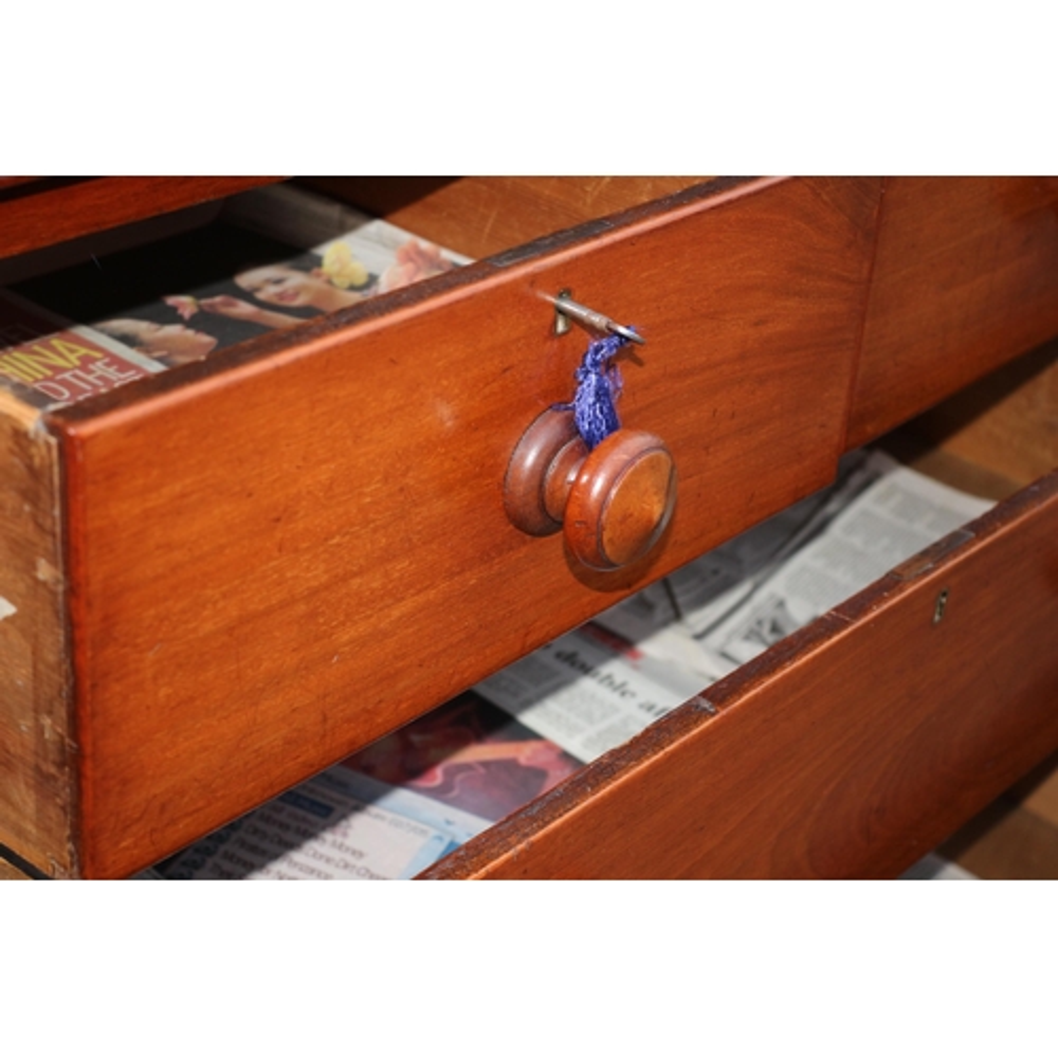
How far apart, point to point, are the round wooden drawer knob at pixel (591, 489) and the blue tassel at pixel (597, 390)? 3.7 cm.
Is the blue tassel nearer to the camera than the spot at pixel (89, 432), or the other way round? The spot at pixel (89, 432).
what depth is the round wooden drawer knob at 91.7 cm.
please estimate depth for the spot at pixel (403, 388) 86.4 cm.
Depth of the spot at pixel (881, 284) from the viewer? 110.6 cm.
How far into the scene is the spot at pixel (168, 498), counting from the camera? 80.8 cm.
